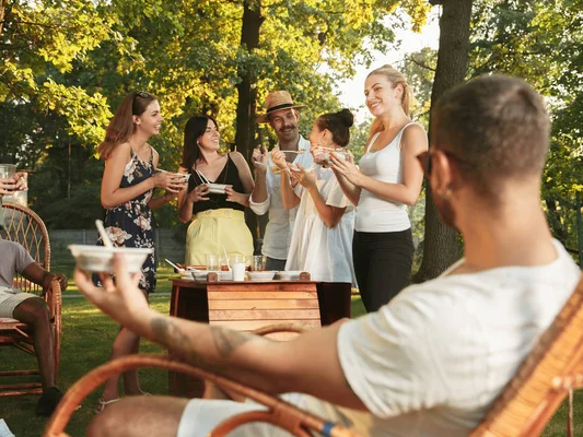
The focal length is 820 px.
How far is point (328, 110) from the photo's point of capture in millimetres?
22537

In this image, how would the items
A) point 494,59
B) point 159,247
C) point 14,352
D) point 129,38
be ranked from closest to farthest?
1. point 14,352
2. point 129,38
3. point 494,59
4. point 159,247

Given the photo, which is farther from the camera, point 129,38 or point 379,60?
point 379,60

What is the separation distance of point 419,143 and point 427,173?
97.3 inches

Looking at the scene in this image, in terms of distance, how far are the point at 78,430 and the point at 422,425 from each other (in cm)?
367

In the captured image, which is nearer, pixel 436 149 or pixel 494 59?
pixel 436 149

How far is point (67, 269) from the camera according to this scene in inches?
891

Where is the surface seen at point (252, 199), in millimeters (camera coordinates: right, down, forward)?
(-280, -136, 5816)

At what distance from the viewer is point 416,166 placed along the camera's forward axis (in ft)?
13.8

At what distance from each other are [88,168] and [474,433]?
33041 mm

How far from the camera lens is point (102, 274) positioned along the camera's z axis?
1727 millimetres

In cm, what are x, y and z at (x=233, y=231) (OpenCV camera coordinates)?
(-40, 9, 570)

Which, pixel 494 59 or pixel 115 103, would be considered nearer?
pixel 494 59

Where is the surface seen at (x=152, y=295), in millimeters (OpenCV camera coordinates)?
(-2468, 1370, 14553)

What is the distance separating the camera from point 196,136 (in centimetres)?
582

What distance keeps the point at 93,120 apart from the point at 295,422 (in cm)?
1234

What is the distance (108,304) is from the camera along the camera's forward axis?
174 centimetres

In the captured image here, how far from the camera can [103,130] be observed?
43.9ft

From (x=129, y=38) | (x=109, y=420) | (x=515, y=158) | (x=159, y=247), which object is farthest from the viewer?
(x=159, y=247)

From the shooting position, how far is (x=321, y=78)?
1809 cm

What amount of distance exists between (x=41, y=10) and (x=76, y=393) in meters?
11.5

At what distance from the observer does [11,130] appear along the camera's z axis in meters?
30.2

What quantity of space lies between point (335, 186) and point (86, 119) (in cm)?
905
